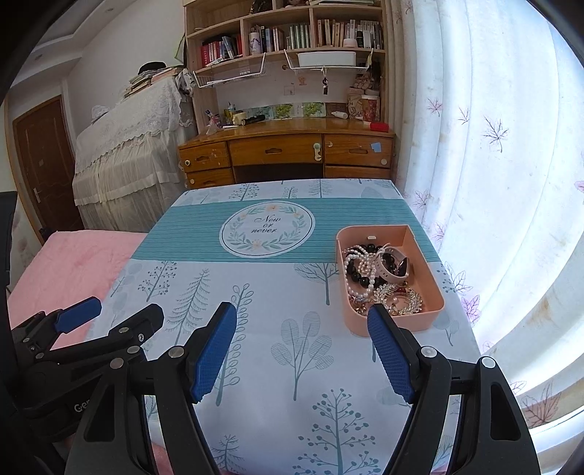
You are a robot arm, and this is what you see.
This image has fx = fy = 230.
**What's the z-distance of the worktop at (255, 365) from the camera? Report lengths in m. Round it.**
0.25

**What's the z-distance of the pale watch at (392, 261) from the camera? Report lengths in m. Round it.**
0.35

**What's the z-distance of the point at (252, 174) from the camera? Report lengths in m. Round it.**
1.14

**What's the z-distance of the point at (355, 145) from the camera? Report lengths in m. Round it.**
0.95

